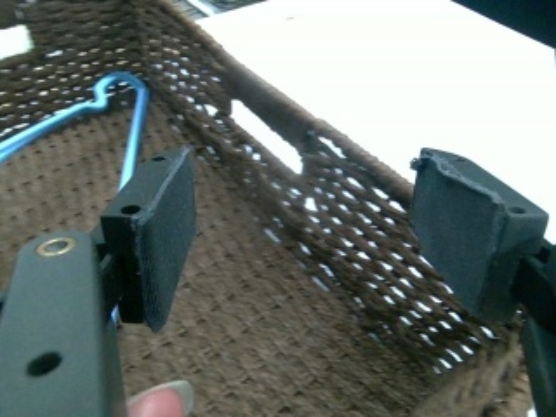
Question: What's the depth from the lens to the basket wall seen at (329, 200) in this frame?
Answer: Roughly 0.230 metres.

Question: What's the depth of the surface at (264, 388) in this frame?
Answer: Roughly 0.224 metres.

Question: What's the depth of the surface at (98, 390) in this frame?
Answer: Roughly 0.047 metres.

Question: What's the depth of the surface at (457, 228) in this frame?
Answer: Roughly 0.093 metres.

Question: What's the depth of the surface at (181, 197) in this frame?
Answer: Roughly 0.102 metres.

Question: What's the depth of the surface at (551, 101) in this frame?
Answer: Roughly 0.458 metres.

